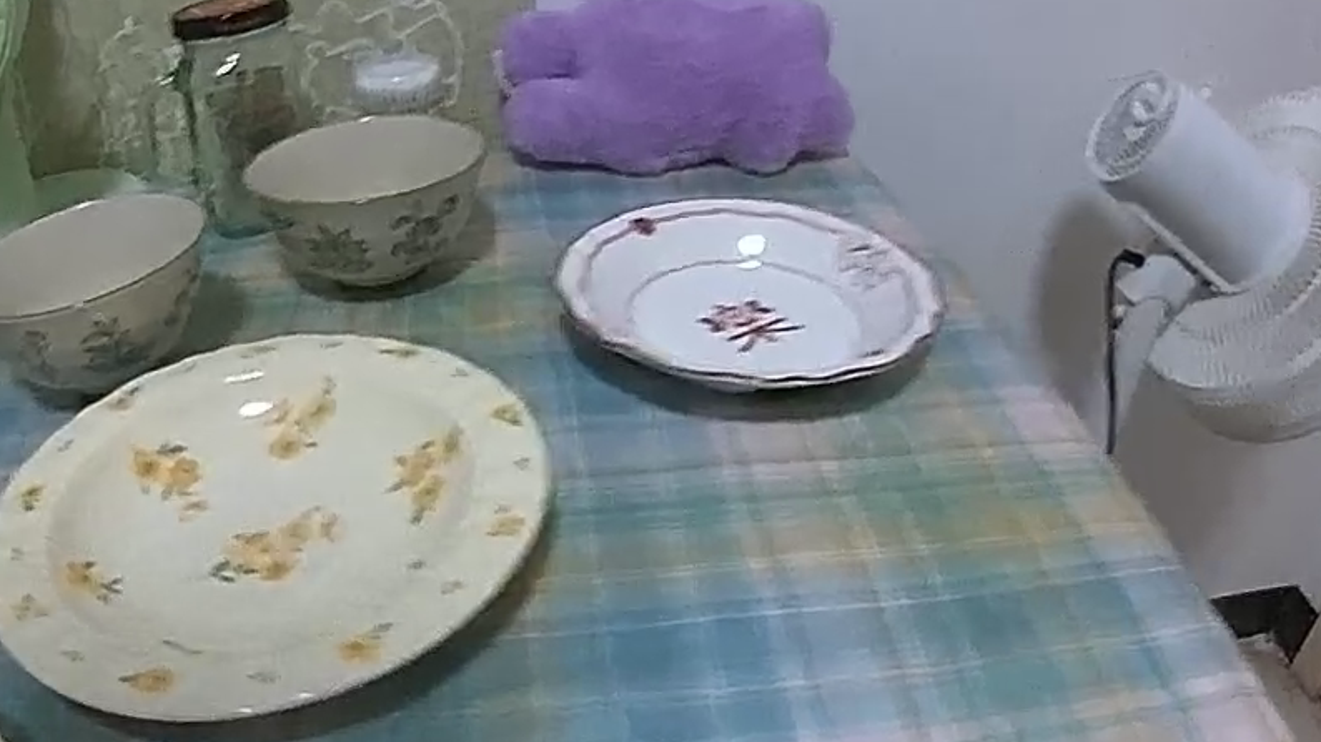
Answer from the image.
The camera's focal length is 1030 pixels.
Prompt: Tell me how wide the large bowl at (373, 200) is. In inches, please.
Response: 4.1 inches

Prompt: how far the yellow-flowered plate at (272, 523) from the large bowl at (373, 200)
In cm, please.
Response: 16.7 centimetres

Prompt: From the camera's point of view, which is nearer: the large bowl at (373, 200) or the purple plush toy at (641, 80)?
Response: the large bowl

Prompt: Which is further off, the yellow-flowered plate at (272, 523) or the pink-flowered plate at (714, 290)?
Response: the pink-flowered plate

